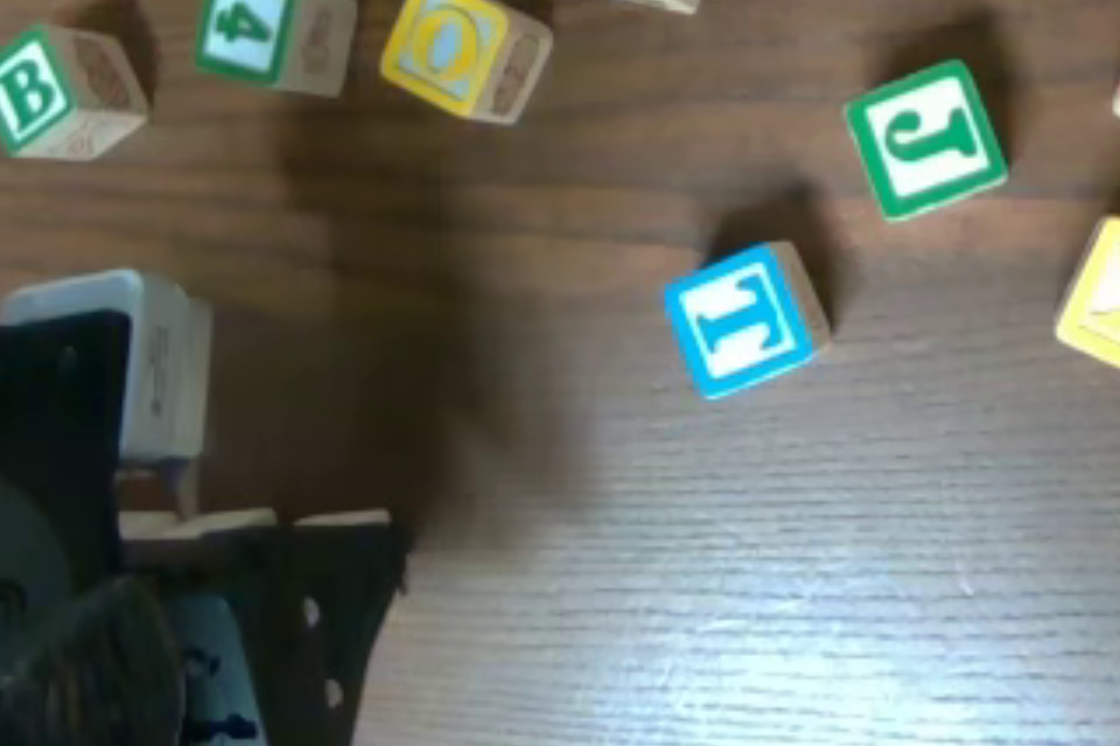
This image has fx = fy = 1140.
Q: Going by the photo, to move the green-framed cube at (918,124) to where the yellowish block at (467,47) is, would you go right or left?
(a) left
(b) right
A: (a)
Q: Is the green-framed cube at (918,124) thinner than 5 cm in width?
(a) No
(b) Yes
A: (b)
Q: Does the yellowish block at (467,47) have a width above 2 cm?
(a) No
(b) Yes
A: (b)
